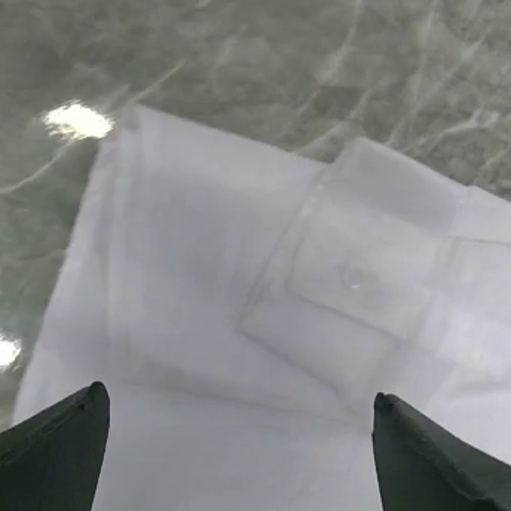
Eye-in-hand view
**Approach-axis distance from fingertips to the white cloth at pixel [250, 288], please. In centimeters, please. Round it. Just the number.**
9

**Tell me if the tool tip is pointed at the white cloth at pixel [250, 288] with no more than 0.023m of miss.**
no

